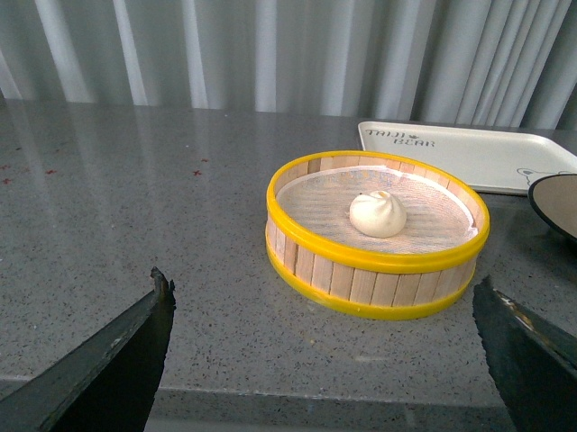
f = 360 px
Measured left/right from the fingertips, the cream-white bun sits 0.079 m to the right.
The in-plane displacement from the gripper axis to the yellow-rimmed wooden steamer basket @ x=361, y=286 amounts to 0.049 m to the right and 0.118 m down.
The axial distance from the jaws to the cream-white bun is 0.226 m.
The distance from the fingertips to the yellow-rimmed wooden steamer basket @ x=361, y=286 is 0.192 m.
